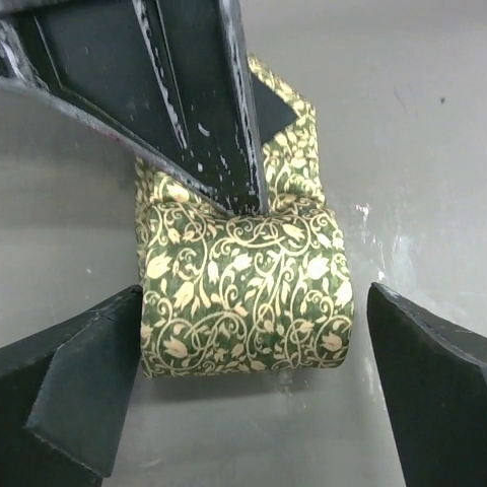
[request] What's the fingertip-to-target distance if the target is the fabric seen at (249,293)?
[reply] Around 1.3 in
